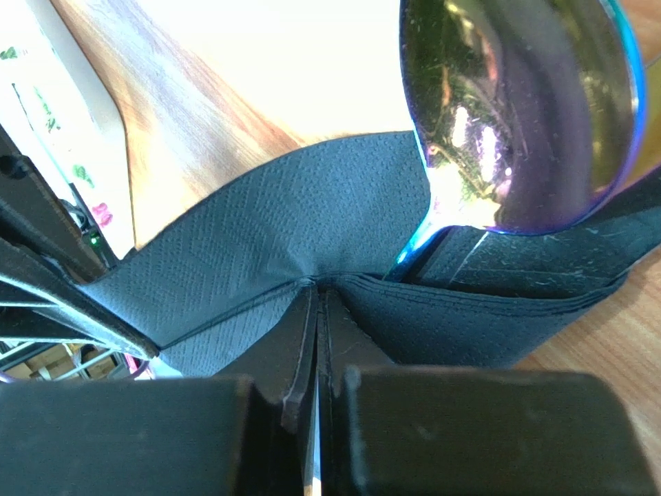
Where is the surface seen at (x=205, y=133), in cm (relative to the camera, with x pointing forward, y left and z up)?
(17.5, 5.0, 4.6)

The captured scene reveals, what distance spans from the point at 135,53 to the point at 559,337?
203 mm

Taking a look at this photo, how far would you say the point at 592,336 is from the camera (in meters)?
0.082

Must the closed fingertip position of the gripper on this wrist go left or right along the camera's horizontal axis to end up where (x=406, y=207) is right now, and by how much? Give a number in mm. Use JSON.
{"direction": "right", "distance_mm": 22}

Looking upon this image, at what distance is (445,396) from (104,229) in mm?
458

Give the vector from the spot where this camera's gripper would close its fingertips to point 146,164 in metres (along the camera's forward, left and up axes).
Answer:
(0.114, 0.106, 0.067)

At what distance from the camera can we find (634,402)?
0.081 metres

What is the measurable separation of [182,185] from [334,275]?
5.21 inches

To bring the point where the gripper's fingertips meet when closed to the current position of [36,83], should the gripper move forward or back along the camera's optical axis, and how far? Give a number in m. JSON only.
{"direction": "forward", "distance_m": 0.282}

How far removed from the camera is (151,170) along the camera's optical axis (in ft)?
0.850

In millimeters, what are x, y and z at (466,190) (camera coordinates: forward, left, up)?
(78, -24, 10)

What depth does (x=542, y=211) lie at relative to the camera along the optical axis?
0.069m

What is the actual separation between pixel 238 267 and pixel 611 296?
9.5cm

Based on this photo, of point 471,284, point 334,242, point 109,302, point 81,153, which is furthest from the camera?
point 81,153

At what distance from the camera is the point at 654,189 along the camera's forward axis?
6.0cm

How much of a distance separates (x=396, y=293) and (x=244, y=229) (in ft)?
0.155

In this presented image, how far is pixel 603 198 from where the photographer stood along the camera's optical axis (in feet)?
0.202

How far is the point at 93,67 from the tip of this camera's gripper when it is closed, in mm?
216

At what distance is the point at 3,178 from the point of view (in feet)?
0.490

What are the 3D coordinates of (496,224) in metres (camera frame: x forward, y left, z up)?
(0.077, -0.029, 0.004)

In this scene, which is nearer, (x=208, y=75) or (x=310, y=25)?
(x=310, y=25)

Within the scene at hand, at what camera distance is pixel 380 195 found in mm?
105

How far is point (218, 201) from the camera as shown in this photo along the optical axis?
0.401 ft

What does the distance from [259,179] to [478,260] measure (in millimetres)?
59

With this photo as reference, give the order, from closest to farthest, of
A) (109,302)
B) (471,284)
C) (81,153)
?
(471,284)
(109,302)
(81,153)

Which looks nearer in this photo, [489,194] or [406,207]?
[489,194]

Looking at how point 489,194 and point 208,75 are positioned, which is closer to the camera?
point 489,194
